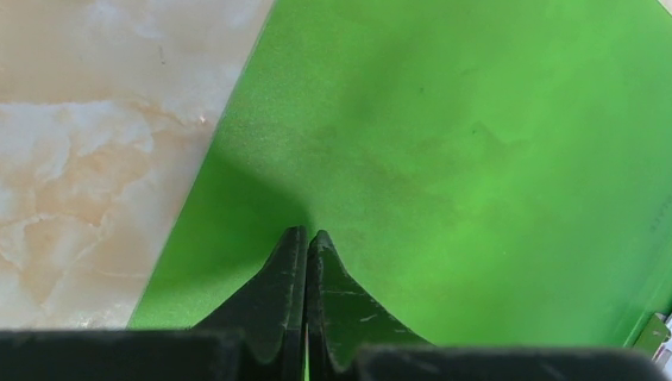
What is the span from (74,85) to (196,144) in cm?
3.1

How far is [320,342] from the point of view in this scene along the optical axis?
7.4cm

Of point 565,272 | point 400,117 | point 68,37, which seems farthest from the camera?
point 565,272

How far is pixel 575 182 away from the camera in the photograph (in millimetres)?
208

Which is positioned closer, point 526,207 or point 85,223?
point 85,223

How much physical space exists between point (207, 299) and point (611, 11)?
0.551ft

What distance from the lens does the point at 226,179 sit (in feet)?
0.441

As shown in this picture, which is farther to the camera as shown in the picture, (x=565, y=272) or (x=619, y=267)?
(x=619, y=267)

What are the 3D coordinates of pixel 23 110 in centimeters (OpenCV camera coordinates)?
(-6.7, -1.7, 10.5)

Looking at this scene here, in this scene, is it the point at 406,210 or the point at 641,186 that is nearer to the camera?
the point at 406,210

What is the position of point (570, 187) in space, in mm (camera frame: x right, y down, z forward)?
(92, -1, 208)

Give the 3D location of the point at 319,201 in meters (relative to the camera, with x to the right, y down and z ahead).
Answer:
(-0.005, 0.003, 0.152)

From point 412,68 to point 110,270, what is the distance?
0.328 feet

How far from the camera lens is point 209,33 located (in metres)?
0.118

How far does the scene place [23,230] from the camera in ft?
0.372

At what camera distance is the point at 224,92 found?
125 millimetres

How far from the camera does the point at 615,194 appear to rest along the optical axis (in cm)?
22.5

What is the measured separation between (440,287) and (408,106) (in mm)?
73

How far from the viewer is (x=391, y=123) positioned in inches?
6.08

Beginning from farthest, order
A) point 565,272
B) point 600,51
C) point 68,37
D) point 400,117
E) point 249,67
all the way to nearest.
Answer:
point 565,272 > point 600,51 > point 400,117 > point 249,67 > point 68,37

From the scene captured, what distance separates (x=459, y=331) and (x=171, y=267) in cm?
12.1

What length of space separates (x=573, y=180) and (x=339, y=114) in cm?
11.3

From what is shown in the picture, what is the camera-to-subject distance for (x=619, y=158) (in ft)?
0.711
